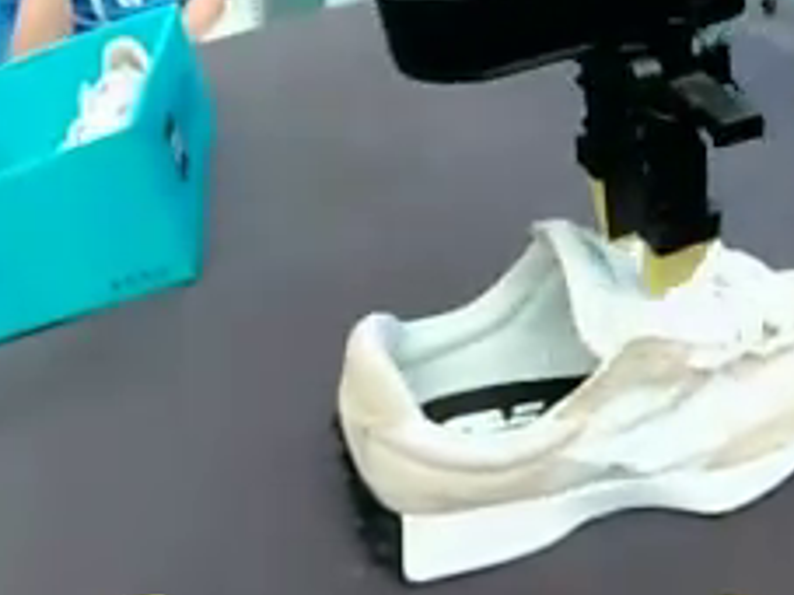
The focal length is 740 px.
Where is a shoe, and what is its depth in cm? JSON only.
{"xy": [596, 407], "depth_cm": 29.2}
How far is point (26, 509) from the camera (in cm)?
40.5
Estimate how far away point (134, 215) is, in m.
0.508
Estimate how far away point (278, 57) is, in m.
0.917
